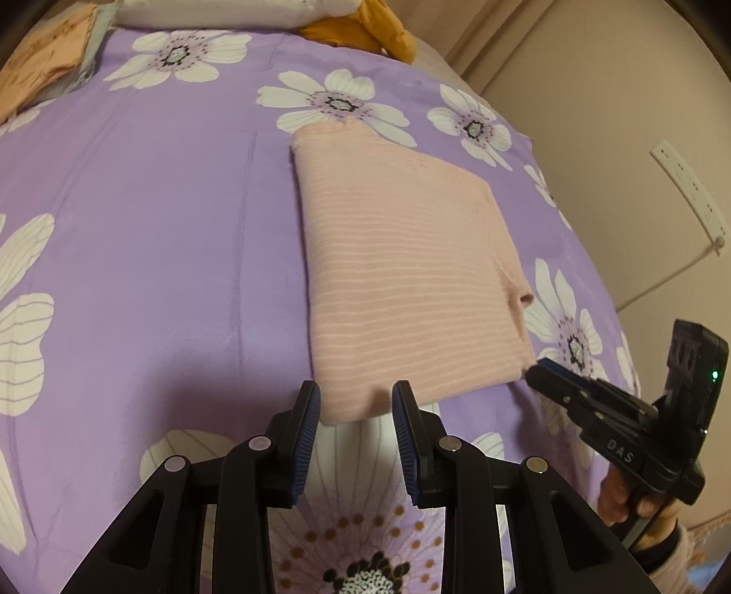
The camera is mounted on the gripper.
The real-world distance between pixel (548, 106) and pixel (373, 492) is approximately 56.4 inches.
Of pixel (388, 330) and pixel (327, 194), the one nearer the lens is pixel (388, 330).
As the crow flies, pixel (576, 204) to pixel (388, 330) is 43.3 inches.
Pixel (345, 547) sits 4.0 inches from the camera.
